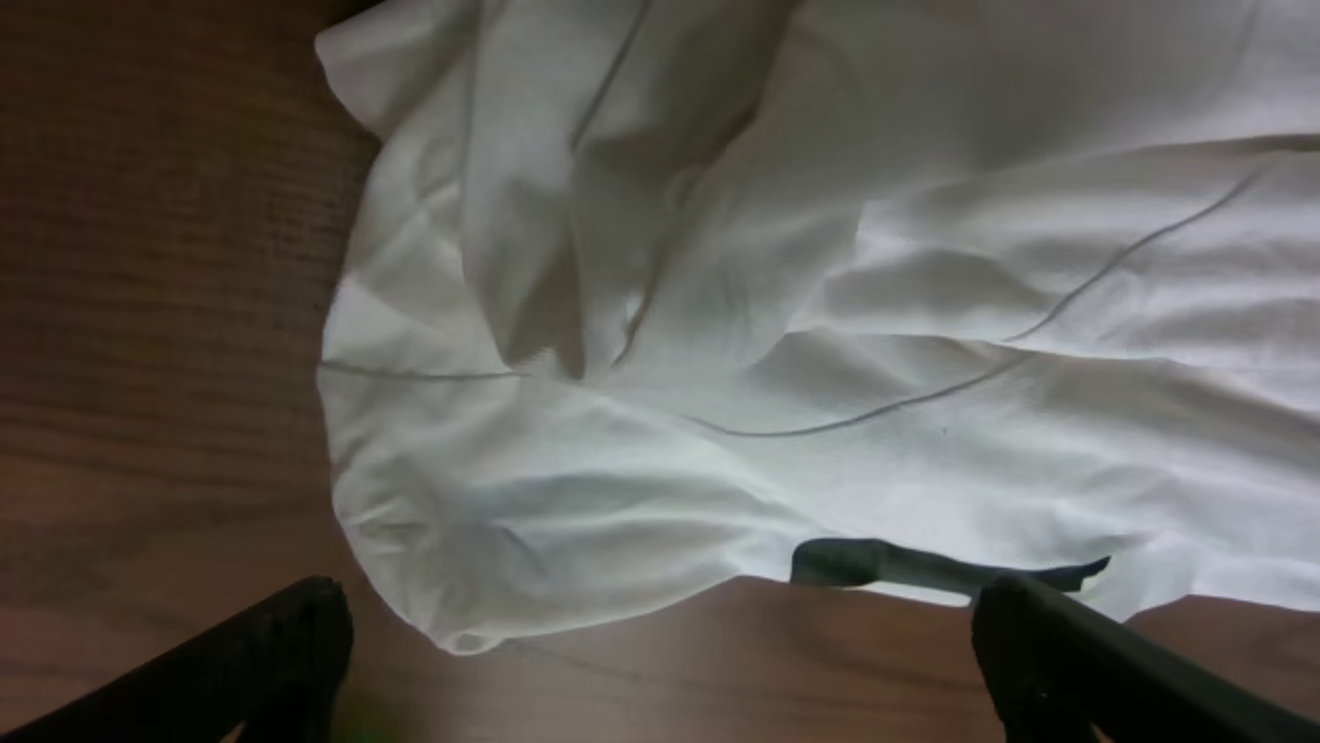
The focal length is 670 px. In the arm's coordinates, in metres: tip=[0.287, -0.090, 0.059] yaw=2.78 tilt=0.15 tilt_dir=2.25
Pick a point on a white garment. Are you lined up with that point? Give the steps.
White garment: pixel (704, 300)
Where the gripper would land: (636, 463)
Offset right in the image ≈ 0.005 m
Offset up in the image ≈ 0.047 m
Image right, in the arm's axes = (cos(yaw), sin(yaw)) = (cos(2.78), sin(2.78)) = (-0.935, 0.354)
Image up, in the arm's axes = (-sin(yaw), cos(yaw)) = (-0.354, -0.935)
Move = offset right × image right + offset up × image up = 0.005 × (-0.935, 0.354) + 0.047 × (-0.354, -0.935) = (-0.021, -0.042) m
Goal = tip + move = (0.287, -0.090) + (-0.021, -0.042) = (0.266, -0.132) m
Distance to move = √((-0.021)² + (-0.042)²) = 0.047 m
Lined up (within 0.02 m)? 0.047 ≥ 0.02, so no
